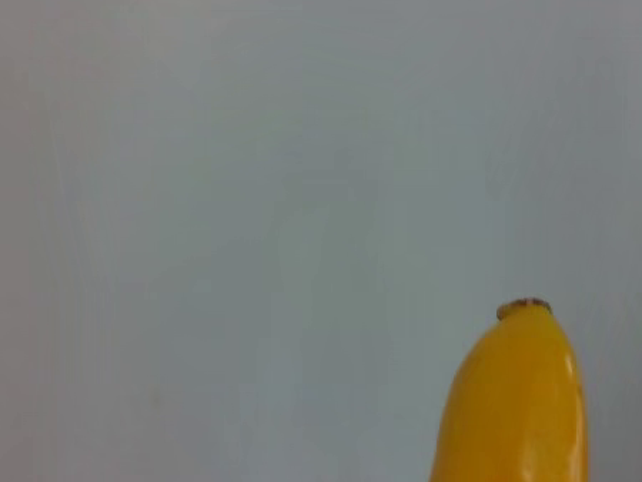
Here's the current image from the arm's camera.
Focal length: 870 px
<question>From this vantage point, how far off is pixel 314,427? Reply in plain English.</question>
<answer>Pixel 314,427 has a depth from the camera of 476 millimeters.</answer>
<question>Depth check: which is nearer the camera, pixel 206,390 or pixel 337,459? Reply in plain English.</question>
<answer>Out of pixel 206,390 and pixel 337,459, closest to the camera is pixel 206,390.</answer>
<question>Work out how far pixel 321,344 is from the camera's viewpoint. Reply in plain English.</question>
<answer>Measured from the camera, pixel 321,344 is 468 millimeters away.</answer>
<question>In this picture, how far from the camera is pixel 37,303? Reply in plain English.</question>
<answer>The depth at pixel 37,303 is 328 millimeters.</answer>
<question>Looking at this photo, what's the depth of pixel 102,429? Reply in plain English.</question>
<answer>Along the camera's viewing axis, pixel 102,429 is 362 millimeters out.</answer>
<question>distance from camera to pixel 84,303? Reply in plain English.</question>
<answer>The depth of pixel 84,303 is 344 millimeters.</answer>
